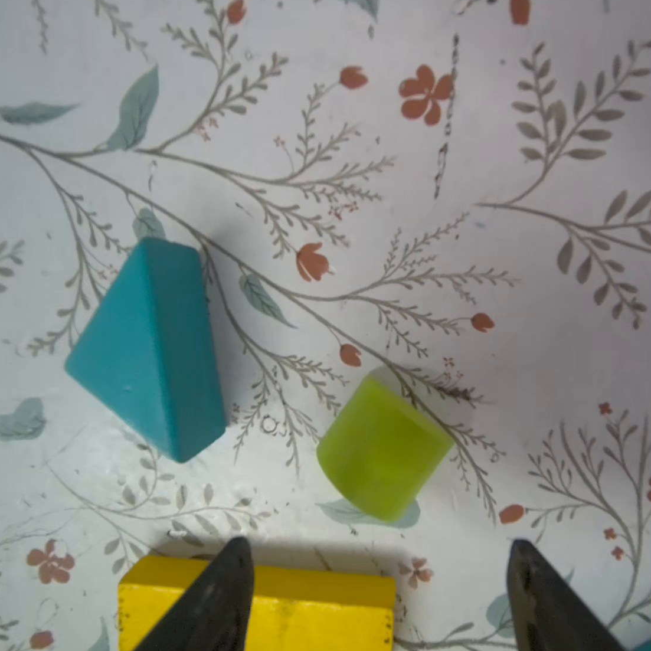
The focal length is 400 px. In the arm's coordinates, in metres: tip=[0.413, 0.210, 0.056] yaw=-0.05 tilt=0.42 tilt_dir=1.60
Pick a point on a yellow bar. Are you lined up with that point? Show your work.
Yellow bar: pixel (320, 627)
Going straight down, the gripper lands at: (385, 514)
Gap right in the image: about -0.020 m
Gap up in the image: about -0.036 m
Image right, in the arm's axes = (cos(yaw), sin(yaw)) = (cos(-0.05), sin(-0.05)) = (0.999, -0.050)
Image up, in the arm's axes = (-sin(yaw), cos(yaw)) = (0.050, 0.999)
Move = gap right * image right + gap up * image up = -0.020 * (0.999, -0.050) + (-0.036) * (0.050, 0.999) = (-0.022, -0.035) m
New position = tip + move = (0.413, 0.210) + (-0.022, -0.035) = (0.391, 0.175) m
Distance to move = sqrt((-0.022)^2 + (-0.035)^2) = 0.041 m
Lined up (within 0.02 m)? 0.041 >= 0.02, so no
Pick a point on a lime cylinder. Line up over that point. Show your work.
Lime cylinder: pixel (382, 447)
Going straight down, the gripper lands at: (385, 514)
Gap right in the image: about -0.001 m
Gap up in the image: about 0.020 m
Image right, in the arm's axes = (cos(yaw), sin(yaw)) = (cos(-0.05), sin(-0.05)) = (0.999, -0.050)
Image up, in the arm's axes = (-sin(yaw), cos(yaw)) = (0.050, 0.999)
Move = gap right * image right + gap up * image up = -0.001 * (0.999, -0.050) + 0.020 * (0.050, 0.999) = (0.000, 0.020) m
New position = tip + move = (0.413, 0.210) + (0.000, 0.020) = (0.413, 0.230) m
Distance to move = sqrt(0.000^2 + 0.020^2) = 0.02000 m
Lined up already (within 0.02 m)? 0.02000 >= 0.02, so no
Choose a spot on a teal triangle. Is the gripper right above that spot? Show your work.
Teal triangle: pixel (143, 356)
Going straight down, the gripper lands at: (385, 514)
Gap right in the image: about -0.065 m
Gap up in the image: about 0.046 m
Image right, in the arm's axes = (cos(yaw), sin(yaw)) = (cos(-0.05), sin(-0.05)) = (0.999, -0.050)
Image up, in the arm's axes = (-sin(yaw), cos(yaw)) = (0.050, 0.999)
Move = gap right * image right + gap up * image up = -0.065 * (0.999, -0.050) + 0.046 * (0.050, 0.999) = (-0.063, 0.049) m
New position = tip + move = (0.413, 0.210) + (-0.063, 0.049) = (0.350, 0.259) m
Distance to move = sqrt((-0.063)^2 + 0.049^2) = 0.080 m
Lined up (within 0.02 m)? 0.080 >= 0.02, so no
